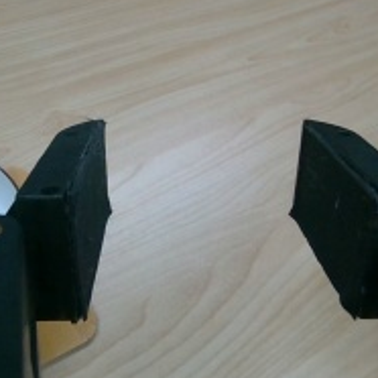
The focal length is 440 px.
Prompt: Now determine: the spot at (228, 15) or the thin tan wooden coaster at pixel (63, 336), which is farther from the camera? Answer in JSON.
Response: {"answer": "spot at (228, 15)"}

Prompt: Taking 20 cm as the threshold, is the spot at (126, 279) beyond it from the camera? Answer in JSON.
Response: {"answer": true}

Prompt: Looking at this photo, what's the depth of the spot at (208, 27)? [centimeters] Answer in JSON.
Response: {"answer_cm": 44.1}

